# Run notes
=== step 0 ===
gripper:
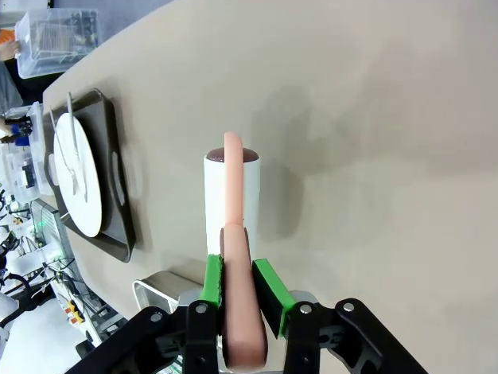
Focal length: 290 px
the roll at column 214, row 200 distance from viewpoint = 19.5 centimetres.
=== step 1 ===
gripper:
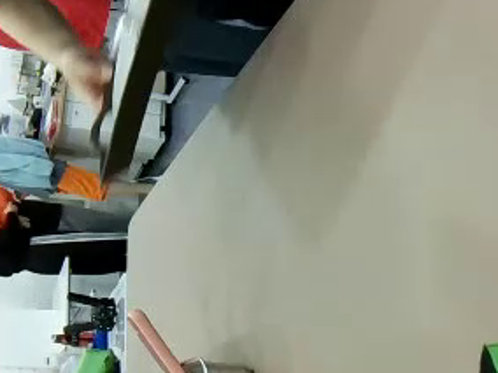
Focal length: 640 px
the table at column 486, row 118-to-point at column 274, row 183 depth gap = 28.4 centimetres.
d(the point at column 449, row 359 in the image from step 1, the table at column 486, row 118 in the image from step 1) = 15.1 centimetres.
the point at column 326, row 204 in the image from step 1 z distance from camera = 53.5 centimetres.
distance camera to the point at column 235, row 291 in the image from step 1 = 70.9 centimetres.
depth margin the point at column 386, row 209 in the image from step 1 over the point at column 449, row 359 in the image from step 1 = 8.5 centimetres.
